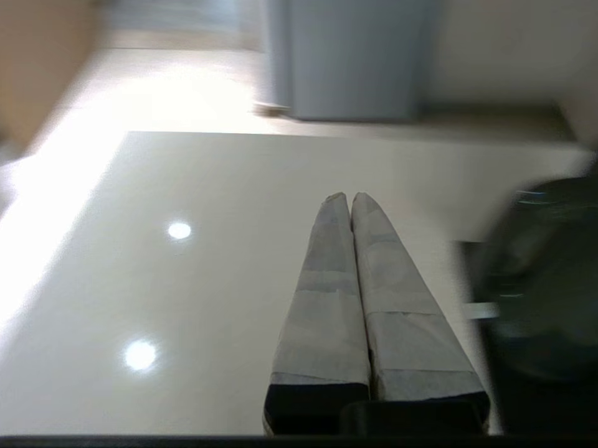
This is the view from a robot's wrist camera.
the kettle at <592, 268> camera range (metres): 0.3
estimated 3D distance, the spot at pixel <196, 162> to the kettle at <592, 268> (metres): 0.5
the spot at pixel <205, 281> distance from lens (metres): 0.5
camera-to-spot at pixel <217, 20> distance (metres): 2.8
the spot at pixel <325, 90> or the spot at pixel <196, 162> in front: spot at pixel <196, 162>
